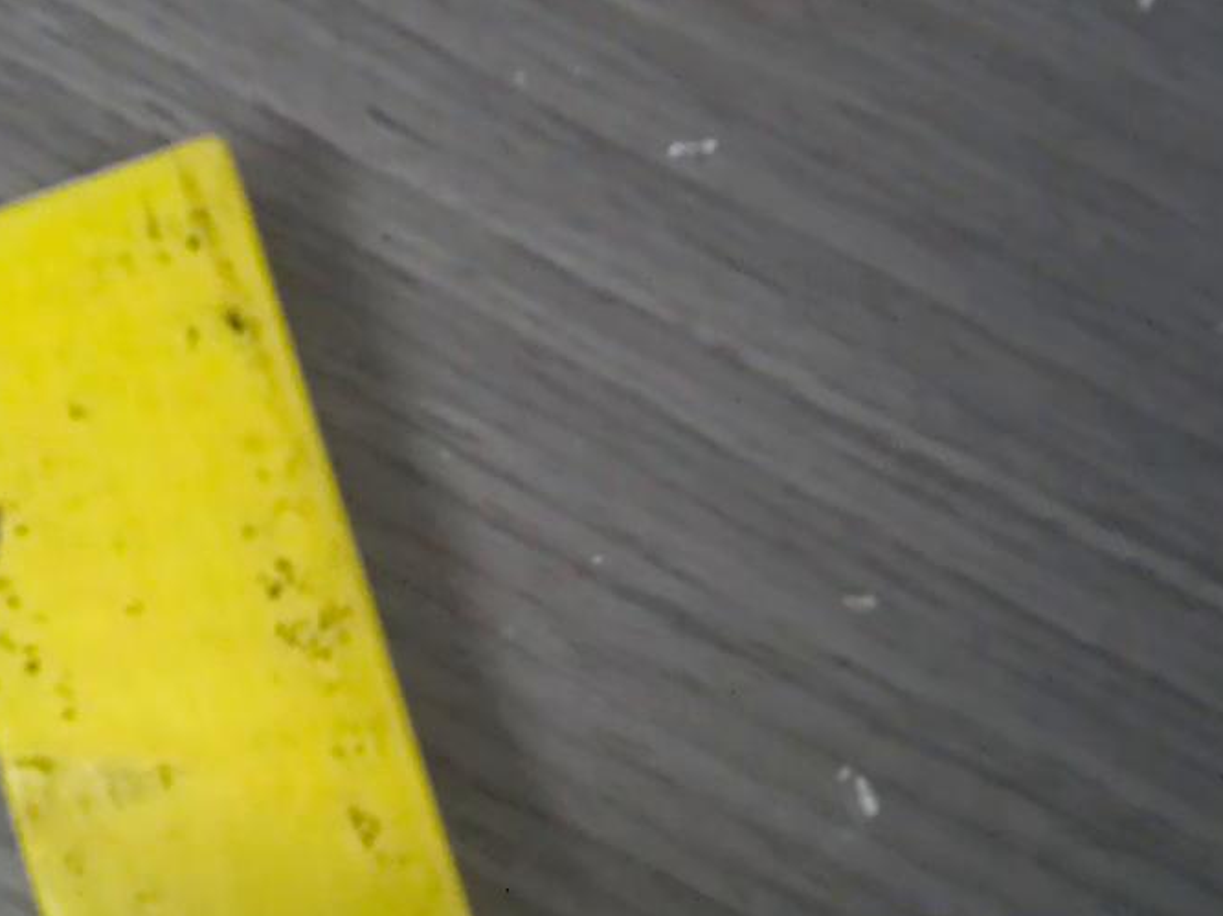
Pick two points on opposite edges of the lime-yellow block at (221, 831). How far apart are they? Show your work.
Physical span: about 2.8 cm
Edges: (35, 888), (423, 770)
Span in the image = sqrt((423 - 35)^2 + (888 - 770)^2) = 406 px
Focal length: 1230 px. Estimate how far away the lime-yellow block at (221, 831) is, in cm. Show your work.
Distance = focal length * physical span / span in the image = 1230 * 2.8 / 406 = 8.5 cm
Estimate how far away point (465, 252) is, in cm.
10.5
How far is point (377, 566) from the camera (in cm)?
10.3
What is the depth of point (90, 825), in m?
0.086
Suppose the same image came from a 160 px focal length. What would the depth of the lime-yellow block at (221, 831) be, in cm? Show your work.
Distance = focal length * physical span / span in the image = 160 * 2.8 / 406 = 1.1 cm
